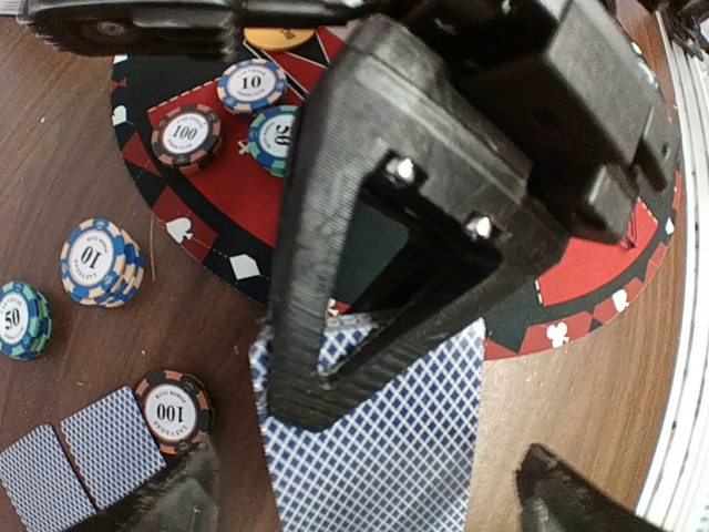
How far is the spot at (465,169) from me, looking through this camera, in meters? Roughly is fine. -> roughly 0.07 meters
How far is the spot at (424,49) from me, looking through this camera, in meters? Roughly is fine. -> roughly 0.06 meters
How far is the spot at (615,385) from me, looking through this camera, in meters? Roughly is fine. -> roughly 0.19 meters
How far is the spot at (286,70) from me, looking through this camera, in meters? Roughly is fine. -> roughly 0.20 meters
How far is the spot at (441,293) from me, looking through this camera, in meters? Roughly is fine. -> roughly 0.09 meters
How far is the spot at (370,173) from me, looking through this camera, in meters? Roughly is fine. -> roughly 0.07 meters
